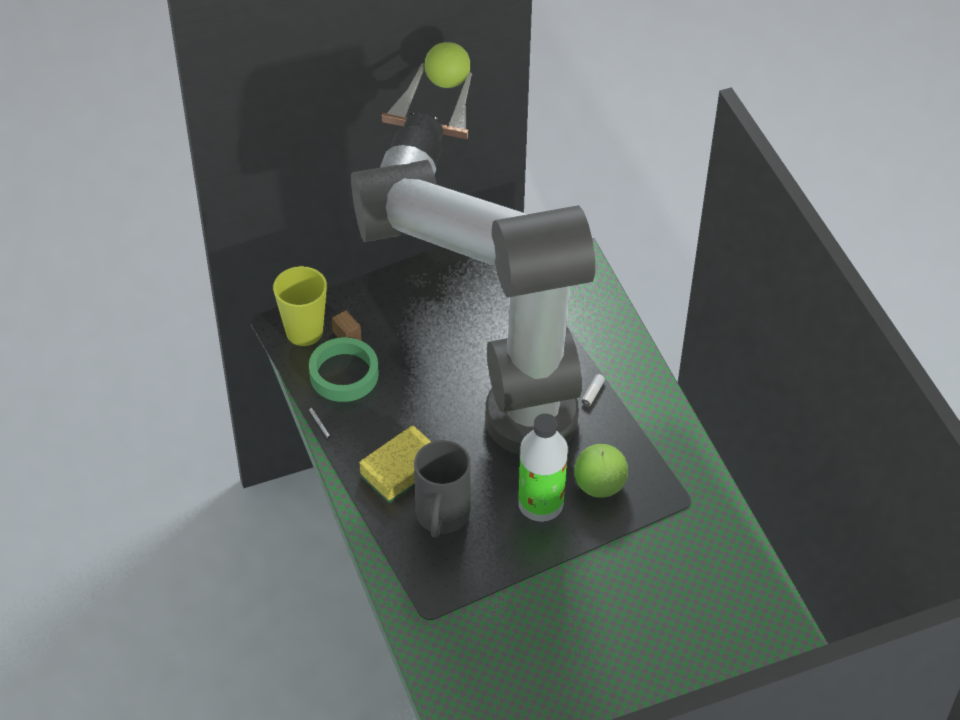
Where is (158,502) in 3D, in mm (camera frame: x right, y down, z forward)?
(-588, 261, 3484)

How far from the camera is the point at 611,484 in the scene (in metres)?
2.516

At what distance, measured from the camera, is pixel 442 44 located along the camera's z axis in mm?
2761

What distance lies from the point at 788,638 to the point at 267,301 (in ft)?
3.704

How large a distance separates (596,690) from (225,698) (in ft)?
3.425

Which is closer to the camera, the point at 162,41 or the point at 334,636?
the point at 334,636

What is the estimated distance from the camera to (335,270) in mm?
3150

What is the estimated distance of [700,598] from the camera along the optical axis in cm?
246.2

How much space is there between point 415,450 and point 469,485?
0.118 metres

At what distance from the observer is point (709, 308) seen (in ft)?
9.895

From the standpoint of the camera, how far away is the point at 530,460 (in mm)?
2440

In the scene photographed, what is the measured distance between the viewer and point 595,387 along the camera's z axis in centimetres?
266.0

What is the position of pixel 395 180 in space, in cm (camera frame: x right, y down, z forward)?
(-11.5, -24.4, 259.4)

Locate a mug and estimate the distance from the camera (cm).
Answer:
[442,487], 243.7 cm

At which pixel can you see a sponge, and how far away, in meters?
(393, 464), 2.549 meters

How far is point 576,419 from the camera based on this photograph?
2602 millimetres

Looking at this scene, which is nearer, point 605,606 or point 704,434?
point 605,606

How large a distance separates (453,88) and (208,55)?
415mm

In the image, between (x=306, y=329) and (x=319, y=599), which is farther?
(x=319, y=599)
